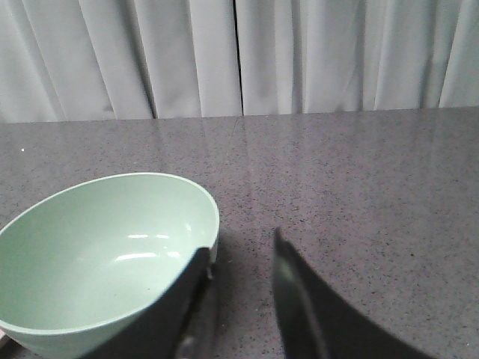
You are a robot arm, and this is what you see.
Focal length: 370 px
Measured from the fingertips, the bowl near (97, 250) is 33 cm away.
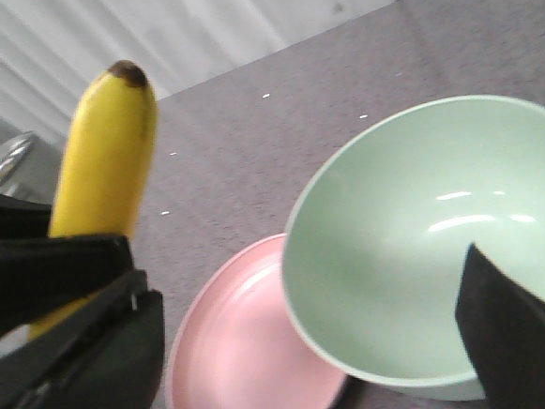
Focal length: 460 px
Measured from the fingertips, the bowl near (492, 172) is 26 cm away.
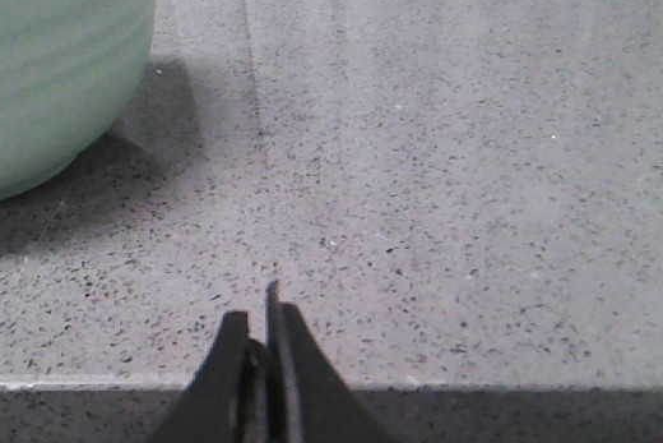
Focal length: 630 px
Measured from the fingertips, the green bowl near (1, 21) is 14 cm away.
